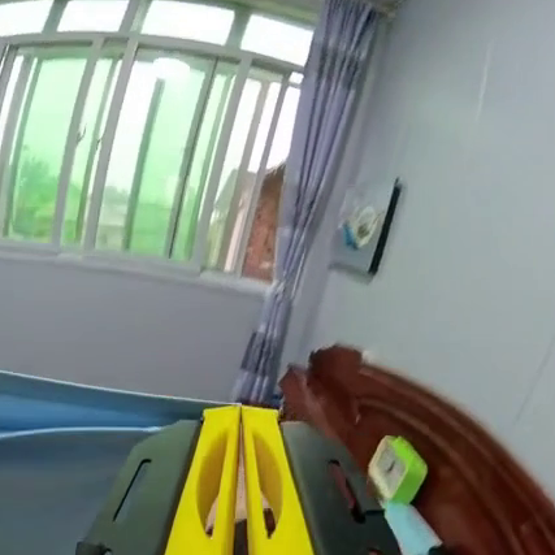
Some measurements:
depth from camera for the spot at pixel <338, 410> 1.44 m
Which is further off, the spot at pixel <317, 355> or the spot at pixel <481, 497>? The spot at pixel <317, 355>
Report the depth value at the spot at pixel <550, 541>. 0.48 m
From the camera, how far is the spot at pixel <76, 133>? 1.95 m
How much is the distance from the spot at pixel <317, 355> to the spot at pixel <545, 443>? 1.28 m
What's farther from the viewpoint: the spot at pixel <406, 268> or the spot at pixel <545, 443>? The spot at pixel <406, 268>
